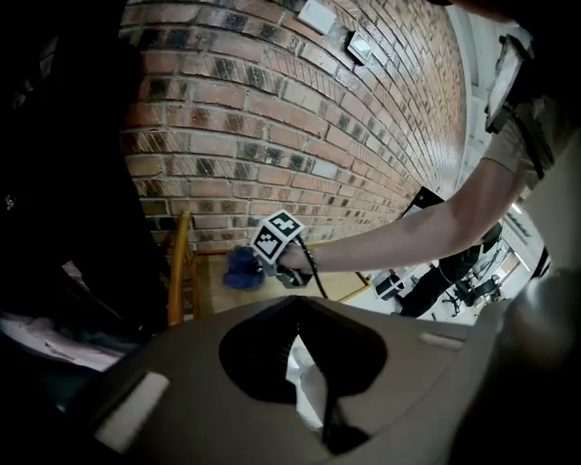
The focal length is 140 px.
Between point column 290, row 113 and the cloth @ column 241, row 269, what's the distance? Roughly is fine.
~434 mm
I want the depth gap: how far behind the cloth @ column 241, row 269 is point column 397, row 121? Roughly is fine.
~83 mm
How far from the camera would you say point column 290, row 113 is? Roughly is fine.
~297 mm
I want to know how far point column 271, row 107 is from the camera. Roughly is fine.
~268 mm
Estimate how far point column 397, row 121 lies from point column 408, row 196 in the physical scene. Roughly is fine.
~877 mm
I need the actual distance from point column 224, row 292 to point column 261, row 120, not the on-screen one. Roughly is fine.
~466 mm
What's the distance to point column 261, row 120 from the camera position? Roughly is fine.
~282 mm
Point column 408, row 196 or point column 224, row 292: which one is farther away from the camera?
point column 408, row 196
